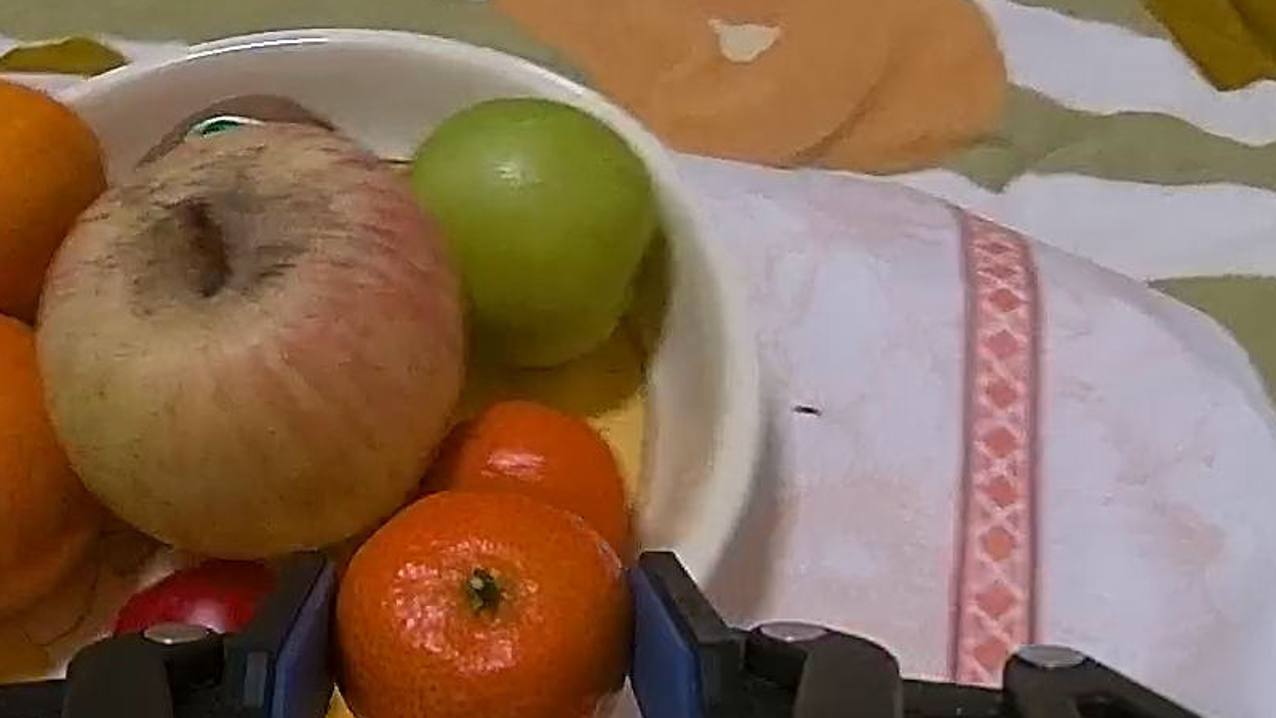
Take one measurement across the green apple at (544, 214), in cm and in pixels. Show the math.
Real span ≈ 5.2 cm
Opposite edges: (499, 100), (596, 346)
Span in pixels = √((596 − 499)² + (346 − 100)²) = 264 px
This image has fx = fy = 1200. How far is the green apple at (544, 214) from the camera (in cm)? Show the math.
Depth = focal length × real span / span in pixels = 1200 × 5.2 / 264 = 23.6 cm
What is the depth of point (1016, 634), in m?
0.204
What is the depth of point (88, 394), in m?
0.178
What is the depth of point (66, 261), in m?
0.191
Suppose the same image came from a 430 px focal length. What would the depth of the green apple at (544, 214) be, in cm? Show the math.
Depth = focal length × real span / span in pixels = 430 × 5.2 / 264 = 8.5 cm
